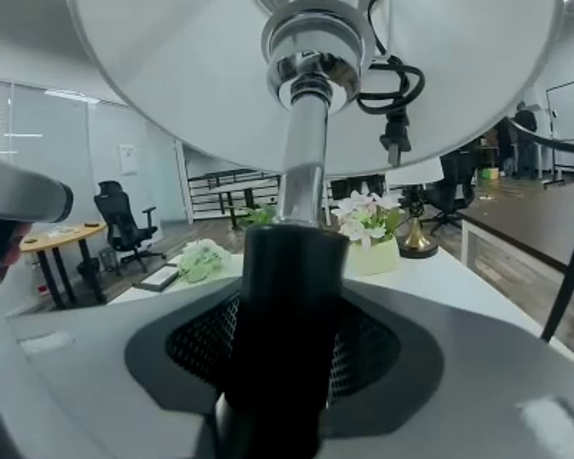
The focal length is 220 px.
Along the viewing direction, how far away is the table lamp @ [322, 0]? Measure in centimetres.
6.8 centimetres
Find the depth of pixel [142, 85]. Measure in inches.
4.1 inches
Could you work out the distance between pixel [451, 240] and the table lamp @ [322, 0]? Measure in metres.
2.510 metres
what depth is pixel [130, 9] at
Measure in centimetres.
6.9 centimetres
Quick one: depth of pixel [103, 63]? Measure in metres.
0.082 metres
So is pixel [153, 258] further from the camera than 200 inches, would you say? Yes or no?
no
